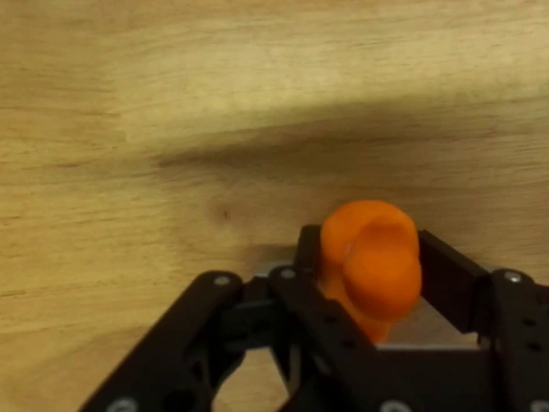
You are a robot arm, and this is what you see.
greater camera distance (the surface at (365,365), the surface at (310,122)): The surface at (310,122).
farther item, the surface at (338,82) vs the surface at (132,268): The surface at (132,268).
camera range to the surface at (442,255): 0.137 metres.
the surface at (242,89) camera depth: 0.156 metres.
depth of the surface at (450,114): 0.150 metres.
the surface at (442,255) to the surface at (338,82) dist: 0.071 metres.
